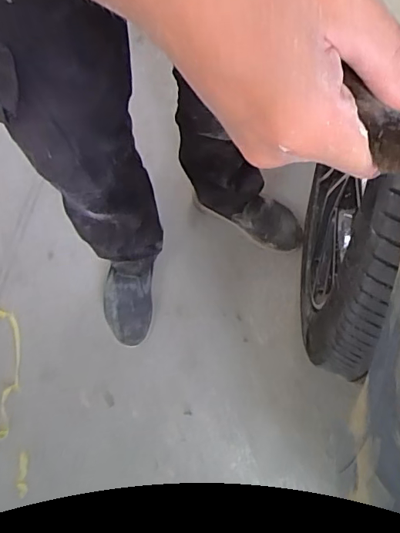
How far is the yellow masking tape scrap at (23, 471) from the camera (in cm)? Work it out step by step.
Endpoints: (23, 451), (21, 497)
Actual size: about 9.1 cm
Apparent size = sqrt((23 - 21)^2 + (497 - 451)^2) = 46 px
Focal length: about 480 px
Distance = focal length * actual size / apparent size = 480 * 9.1 / 46 = 95.0 cm
